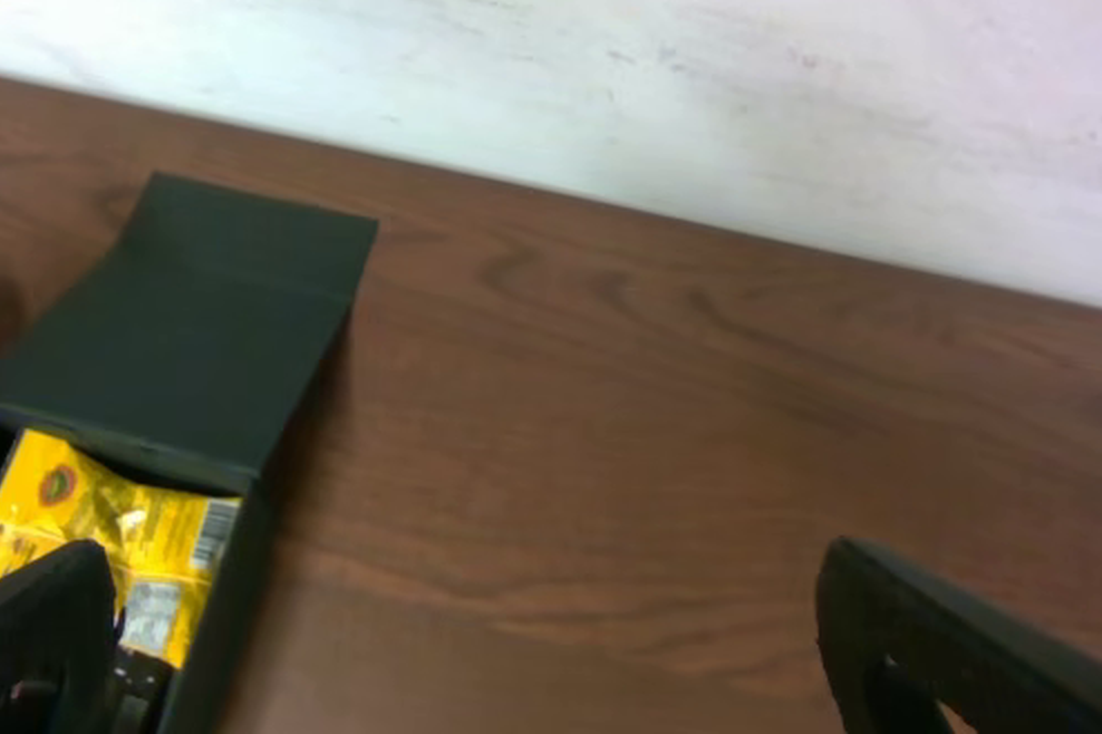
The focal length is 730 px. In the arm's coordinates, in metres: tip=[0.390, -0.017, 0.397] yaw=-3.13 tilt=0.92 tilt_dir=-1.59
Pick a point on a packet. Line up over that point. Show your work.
Packet: at (63, 500)
Spot straight below the gripper: (435, 687)
Offset right in the picture ≈ -0.233 m
Offset up in the picture ≈ 0.101 m
Picture right, in the arm's axes = (cos(yaw), sin(yaw)) = (cos(-3.13), sin(-3.13)) = (-1.000, -0.012)
Picture up, in the arm's axes = (-sin(yaw), cos(yaw)) = (0.012, -1.000)
Move = offset right × picture right + offset up × picture up = -0.233 × (-1.000, -0.012) + 0.101 × (0.012, -1.000) = (0.234, -0.098) m
New position = tip + move = (0.390, -0.017) + (0.234, -0.098) = (0.624, -0.115) m
Distance to move = √(0.234² + (-0.098)²) = 0.254 m
Already lined up (within 0.02 m)? 0.254 ≥ 0.02, so no
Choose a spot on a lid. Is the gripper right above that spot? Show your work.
Lid: at (161, 367)
Spot straight below the gripper: (435, 687)
Offset right in the picture ≈ -0.188 m
Offset up in the picture ≈ 0.191 m
Picture right, in the arm's axes = (cos(yaw), sin(yaw)) = (cos(-3.13), sin(-3.13)) = (-1.000, -0.012)
Picture up, in the arm's axes = (-sin(yaw), cos(yaw)) = (0.012, -1.000)
Move = offset right × picture right + offset up × picture up = -0.188 × (-1.000, -0.012) + 0.191 × (0.012, -1.000) = (0.190, -0.189) m
New position = tip + move = (0.390, -0.017) + (0.190, -0.189) = (0.580, -0.206) m
Distance to move = √(0.190² + (-0.189)²) = 0.268 m
Lined up (within 0.02 m)? 0.268 ≥ 0.02, so no
